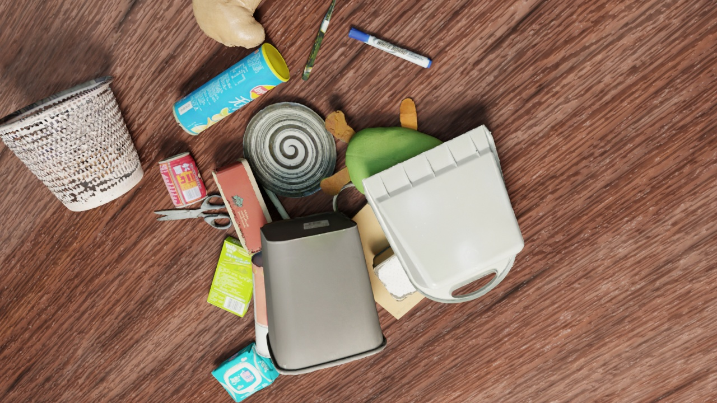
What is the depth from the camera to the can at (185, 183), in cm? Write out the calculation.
Opposite edges: (173, 155), (193, 204)
Actual size across the line of sight ≈ 10.1 cm
Size in pixels = √((193 - 173)² + (204 - 155)²) = 53 px
Focal length ≈ 510 px
Depth = focal length × actual size / size in pixels = 510 × 10.1 / 53 = 97.2 cm
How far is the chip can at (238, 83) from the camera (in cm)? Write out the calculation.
Opposite edges: (179, 125), (282, 57)
Actual size across the line of sight ≈ 21.9 cm
Size in pixels = √((282 - 179)² + (125 - 57)²) = 123 px
Depth = focal length × actual size / size in pixels = 510 × 21.9 / 123 = 90.8 cm
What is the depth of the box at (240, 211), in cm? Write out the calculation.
Opposite edges: (226, 165), (261, 249)
Actual size across the line of sight ≈ 16.9 cm
Size in pixels = √((261 - 226)² + (249 - 165)²) = 91 px
Depth = focal length × actual size / size in pixels = 510 × 16.9 / 91 = 94.7 cm
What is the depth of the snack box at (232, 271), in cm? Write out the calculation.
Opposite edges: (238, 240), (218, 307)
Actual size across the line of sight ≈ 14.5 cm
Size in pixels = √((238 - 218)² + (307 - 240)²) = 70 px
Depth = focal length × actual size / size in pixels = 510 × 14.5 / 70 = 105.6 cm
